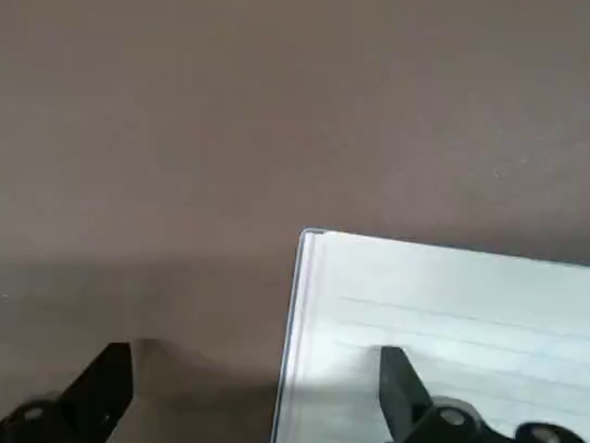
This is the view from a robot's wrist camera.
Please compute the straight-line distance between pixel (173, 252) and pixel (66, 67). Answer in cm.
8.2 cm

how far pixel (321, 199) from pixel (70, 2)
Answer in cm.
12.2 cm

How far is pixel (135, 115) from me, looking through this camera, in cm?
15.4 cm

What's the camera depth reading for pixel (321, 199), in cm?
15.3 cm

Camera-to-pixel (173, 252) range, in cm?
15.3 cm

Please compute the straight-line distance between pixel (126, 380) and pixel (135, 115). Answer in cm.
9.4 cm

